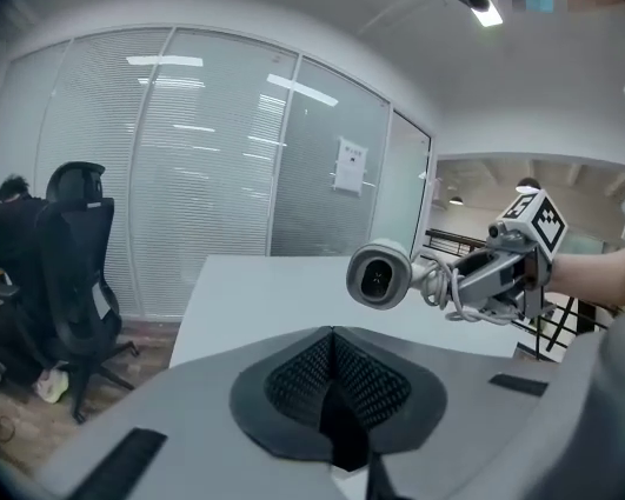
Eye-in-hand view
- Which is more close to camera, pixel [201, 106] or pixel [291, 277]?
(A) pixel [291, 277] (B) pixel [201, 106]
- (A) pixel [291, 277]
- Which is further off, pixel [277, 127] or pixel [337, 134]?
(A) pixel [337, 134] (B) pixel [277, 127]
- (A) pixel [337, 134]
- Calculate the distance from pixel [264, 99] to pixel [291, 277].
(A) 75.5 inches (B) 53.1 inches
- (B) 53.1 inches
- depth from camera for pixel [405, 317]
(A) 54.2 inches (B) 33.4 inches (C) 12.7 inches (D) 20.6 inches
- (D) 20.6 inches
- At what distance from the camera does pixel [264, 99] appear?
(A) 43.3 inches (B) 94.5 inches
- (A) 43.3 inches
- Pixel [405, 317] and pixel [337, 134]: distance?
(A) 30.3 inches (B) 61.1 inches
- (B) 61.1 inches
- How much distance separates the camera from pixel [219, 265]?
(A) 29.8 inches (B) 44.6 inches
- (A) 29.8 inches
